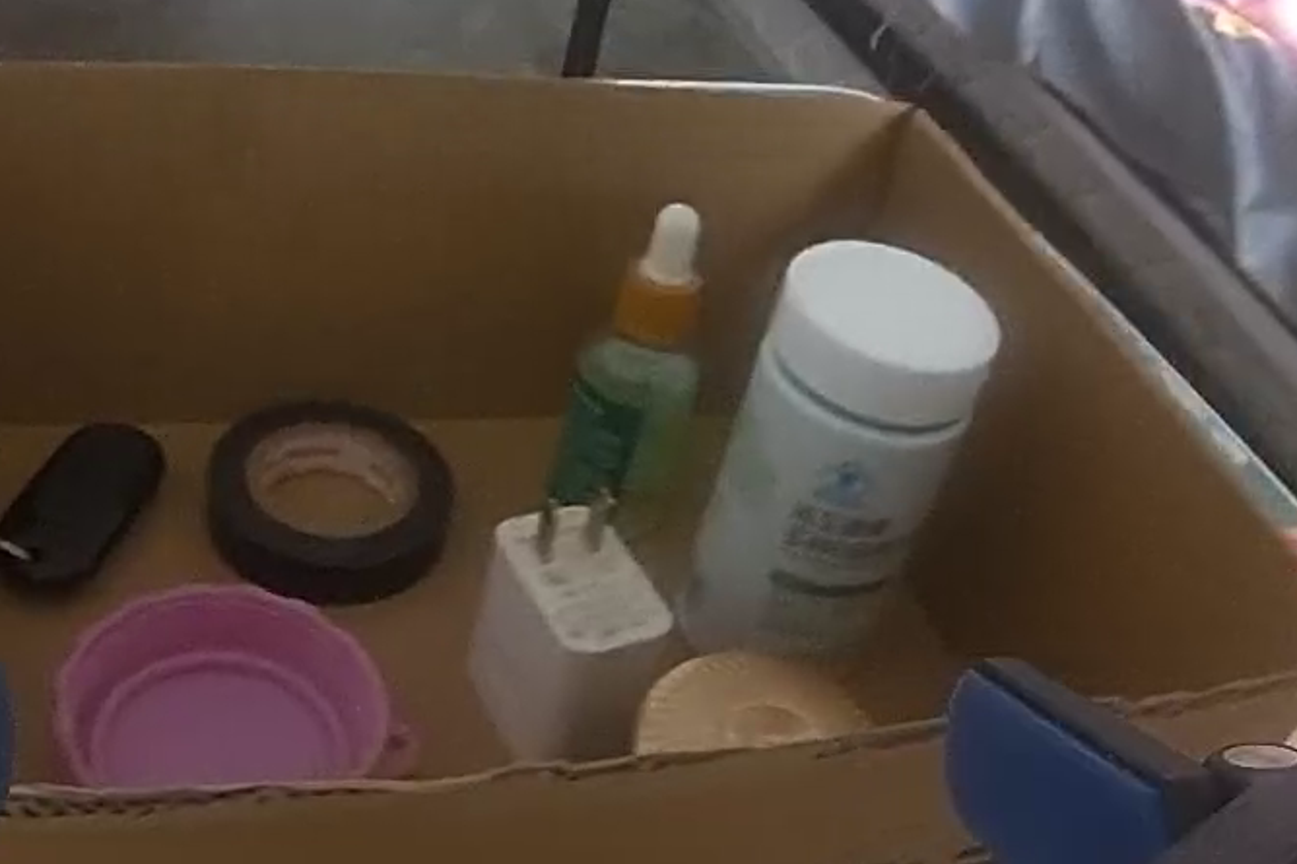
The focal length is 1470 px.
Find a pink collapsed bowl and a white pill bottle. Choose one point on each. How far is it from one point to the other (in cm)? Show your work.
Pink collapsed bowl: at (220, 709), depth ~ 30.7 cm
White pill bottle: at (837, 443), depth ~ 30.7 cm
Offset in the image plane ~ 14.5 cm
Depth offset = 30.7 - 30.7 = 0.0 cm
Total distance = sqrt(offset in the image plane**2 + depth offset**2) = sqrt(14.5**2 + 0.0**2) = 14.5 cm
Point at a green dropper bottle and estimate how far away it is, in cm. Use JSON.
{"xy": [633, 385], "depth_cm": 36.6}
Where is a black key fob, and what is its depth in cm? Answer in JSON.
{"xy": [74, 505], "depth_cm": 35.3}
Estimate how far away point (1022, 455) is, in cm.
34.8
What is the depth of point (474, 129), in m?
0.372
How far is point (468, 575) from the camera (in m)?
0.375
